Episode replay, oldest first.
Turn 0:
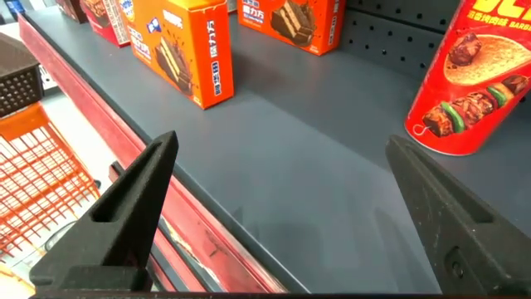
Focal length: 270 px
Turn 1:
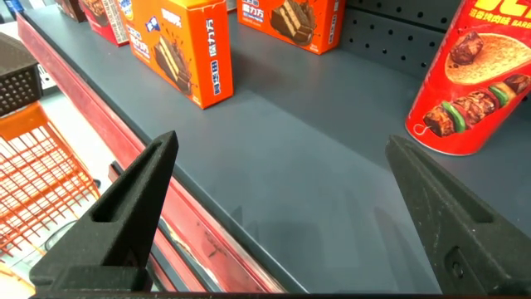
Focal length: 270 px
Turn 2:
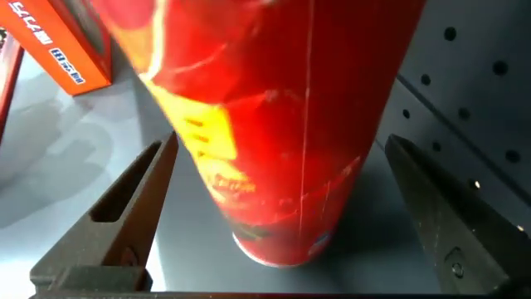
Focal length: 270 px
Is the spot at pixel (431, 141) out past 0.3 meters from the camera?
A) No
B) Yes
A
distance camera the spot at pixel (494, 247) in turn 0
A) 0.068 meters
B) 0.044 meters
A
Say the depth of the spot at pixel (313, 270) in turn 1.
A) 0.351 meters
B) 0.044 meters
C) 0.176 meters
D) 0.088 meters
C
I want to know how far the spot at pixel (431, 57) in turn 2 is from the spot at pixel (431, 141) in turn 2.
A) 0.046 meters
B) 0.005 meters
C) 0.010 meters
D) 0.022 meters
A
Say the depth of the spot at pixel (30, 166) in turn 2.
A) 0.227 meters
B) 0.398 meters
A
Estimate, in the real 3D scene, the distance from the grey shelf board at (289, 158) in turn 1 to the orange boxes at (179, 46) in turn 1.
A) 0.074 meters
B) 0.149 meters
B
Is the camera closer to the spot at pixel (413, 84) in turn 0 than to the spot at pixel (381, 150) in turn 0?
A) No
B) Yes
A
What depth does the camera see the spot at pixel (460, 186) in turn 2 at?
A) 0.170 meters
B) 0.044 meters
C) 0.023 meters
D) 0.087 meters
D
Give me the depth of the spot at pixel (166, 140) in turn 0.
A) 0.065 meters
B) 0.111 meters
B
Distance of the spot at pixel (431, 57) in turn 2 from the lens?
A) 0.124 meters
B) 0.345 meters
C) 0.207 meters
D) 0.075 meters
A
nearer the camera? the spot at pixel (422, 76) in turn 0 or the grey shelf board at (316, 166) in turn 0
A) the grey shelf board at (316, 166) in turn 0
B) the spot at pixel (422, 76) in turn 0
A
